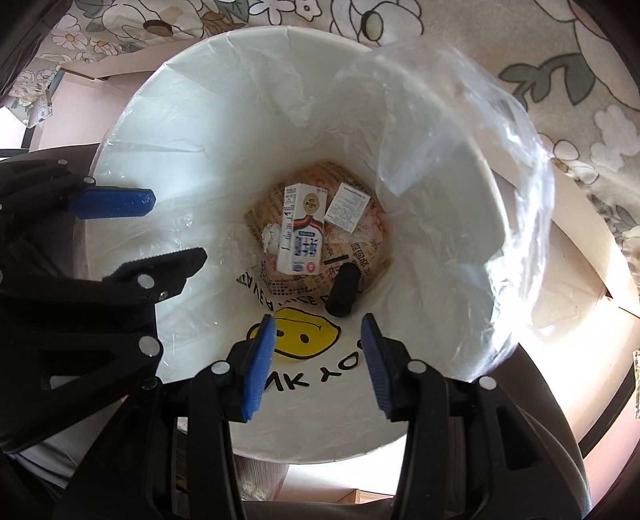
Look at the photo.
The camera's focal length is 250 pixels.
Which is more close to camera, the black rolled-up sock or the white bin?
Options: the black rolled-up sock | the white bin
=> the white bin
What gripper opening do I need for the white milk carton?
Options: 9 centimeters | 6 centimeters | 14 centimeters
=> 6 centimeters
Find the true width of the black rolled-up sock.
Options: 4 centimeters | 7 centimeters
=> 4 centimeters
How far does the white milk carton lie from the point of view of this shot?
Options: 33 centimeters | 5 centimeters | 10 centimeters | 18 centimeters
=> 33 centimeters
